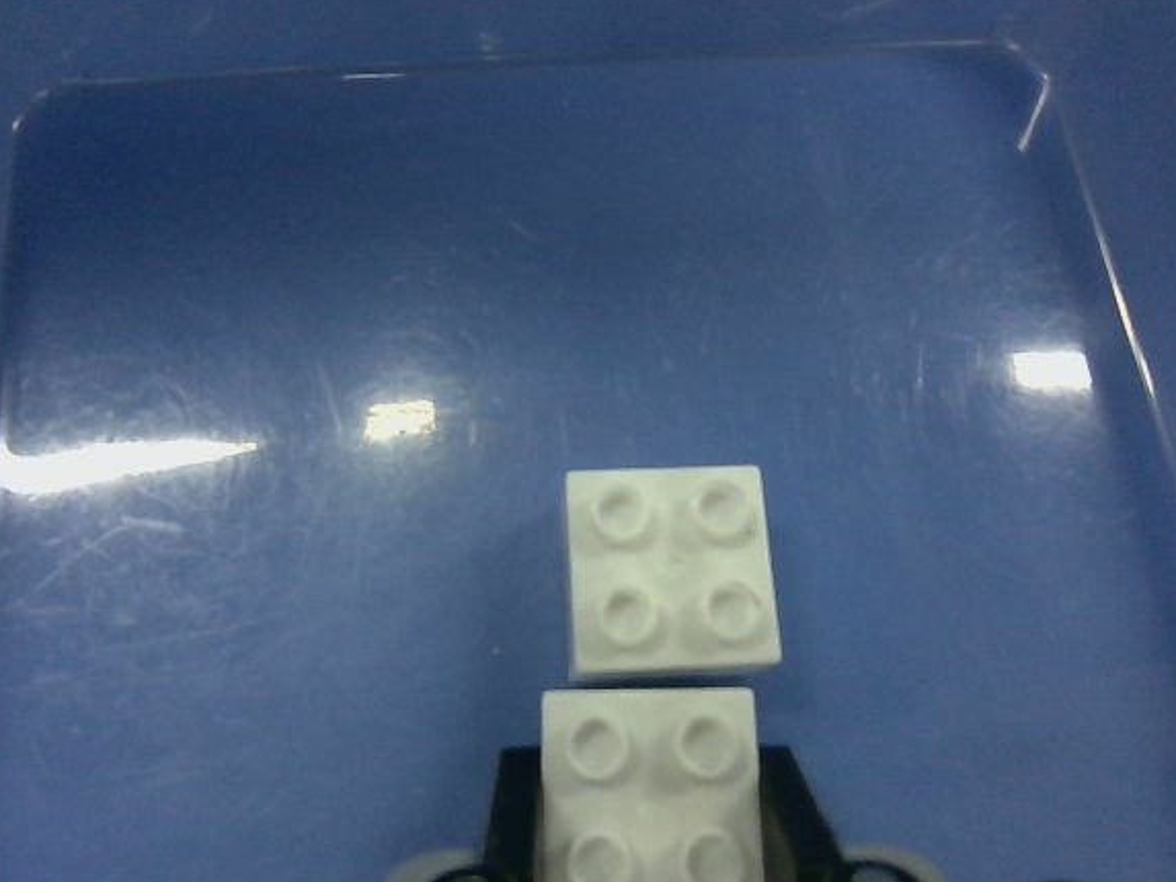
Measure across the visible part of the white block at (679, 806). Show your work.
Actual span ≈ 3.2 cm
Edge pixels: (542, 806), (758, 806)
Apparent span = 758 − 542 = 216 px
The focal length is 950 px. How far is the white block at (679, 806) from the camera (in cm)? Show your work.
Depth = focal length × actual span ÷ apparent span = 950 × 3.2 ÷ 216 = 14.1 cm
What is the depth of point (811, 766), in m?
0.16
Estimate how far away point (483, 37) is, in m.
0.20
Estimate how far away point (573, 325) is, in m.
0.18
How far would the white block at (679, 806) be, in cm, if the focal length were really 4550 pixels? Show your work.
Depth = focal length × actual span ÷ apparent span = 4550 × 3.2 ÷ 216 = 67.4 cm
